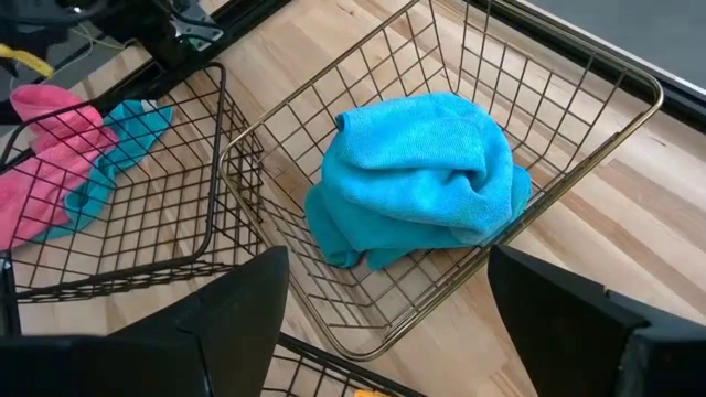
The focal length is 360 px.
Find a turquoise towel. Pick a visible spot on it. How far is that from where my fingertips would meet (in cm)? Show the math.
Where the fingertips would meet: at (392, 260), depth: about 10.9 cm
Turquoise towel: at (425, 188), depth: about 29.2 cm
Ahead = object depth - fingertip depth = 29.2 - 10.9 = 18.3 cm
Right of the fingertips: about 4.5 cm
Down from the fingertips: about -2.8 cm
Total distance = sqrt(ahead^2 + right^2 + down^2) = sqrt(18.3^2 + 4.5^2 + (-2.8)^2) = 19.1 cm
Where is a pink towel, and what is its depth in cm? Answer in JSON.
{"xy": [74, 138], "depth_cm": 49.2}
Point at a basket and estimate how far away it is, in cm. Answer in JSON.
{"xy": [442, 47], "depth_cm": 46.8}
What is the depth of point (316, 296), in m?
0.372
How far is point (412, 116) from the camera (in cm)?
33.2
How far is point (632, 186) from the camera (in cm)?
33.4
